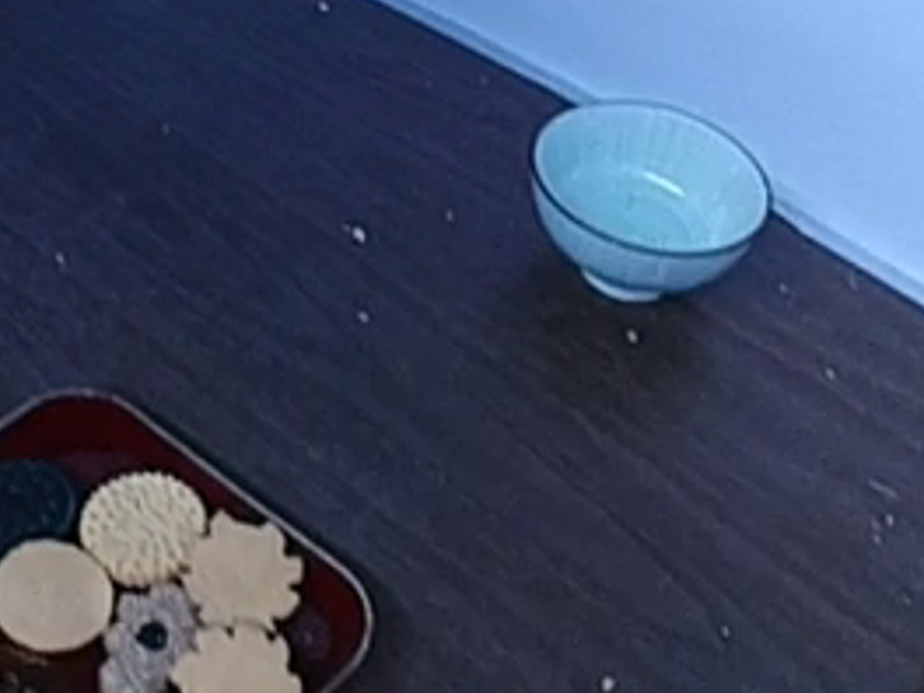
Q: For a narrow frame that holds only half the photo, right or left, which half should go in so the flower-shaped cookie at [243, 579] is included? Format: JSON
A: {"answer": "left"}
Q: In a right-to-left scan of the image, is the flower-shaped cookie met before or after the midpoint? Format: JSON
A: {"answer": "after"}
